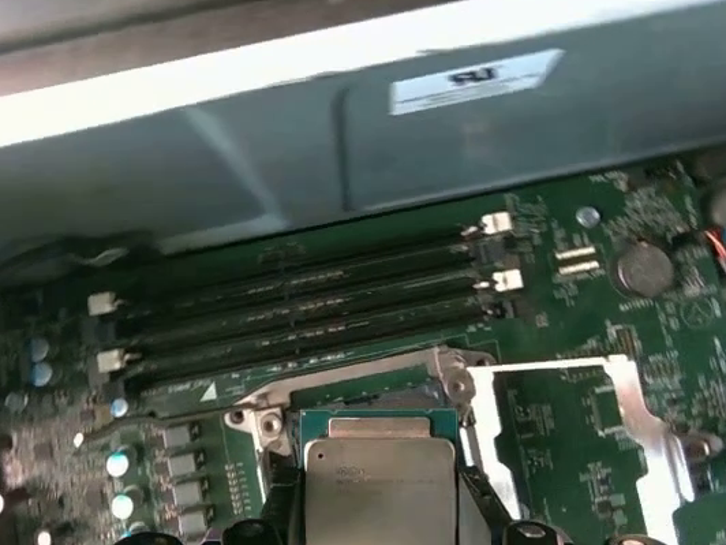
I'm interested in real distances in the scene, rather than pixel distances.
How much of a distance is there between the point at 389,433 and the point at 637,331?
0.114 meters

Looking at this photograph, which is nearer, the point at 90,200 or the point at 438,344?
the point at 90,200

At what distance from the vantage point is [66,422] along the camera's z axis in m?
0.200

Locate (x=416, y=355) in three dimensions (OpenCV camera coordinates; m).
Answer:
(0.020, 0.031, 0.202)

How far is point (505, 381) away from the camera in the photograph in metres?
0.204

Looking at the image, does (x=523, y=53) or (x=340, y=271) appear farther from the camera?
(x=340, y=271)

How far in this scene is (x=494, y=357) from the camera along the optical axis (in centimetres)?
20.4

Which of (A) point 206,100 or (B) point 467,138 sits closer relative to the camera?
(A) point 206,100

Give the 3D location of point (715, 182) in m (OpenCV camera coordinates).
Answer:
(0.148, -0.038, 0.228)

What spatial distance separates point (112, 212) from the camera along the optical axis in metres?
0.153

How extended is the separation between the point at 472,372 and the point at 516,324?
28 millimetres

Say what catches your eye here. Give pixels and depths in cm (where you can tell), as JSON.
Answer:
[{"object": "cover", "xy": [622, 414]}, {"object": "cpu", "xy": [380, 501], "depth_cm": 14.5}, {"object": "case wall", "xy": [350, 141], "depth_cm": 12.1}]

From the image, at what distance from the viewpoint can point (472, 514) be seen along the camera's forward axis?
13.0cm

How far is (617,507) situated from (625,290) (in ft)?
0.264

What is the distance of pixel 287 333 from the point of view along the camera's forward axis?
202mm

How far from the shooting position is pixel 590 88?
12.0 cm

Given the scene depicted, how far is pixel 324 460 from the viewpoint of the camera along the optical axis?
0.480ft

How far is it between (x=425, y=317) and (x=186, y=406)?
9.6cm
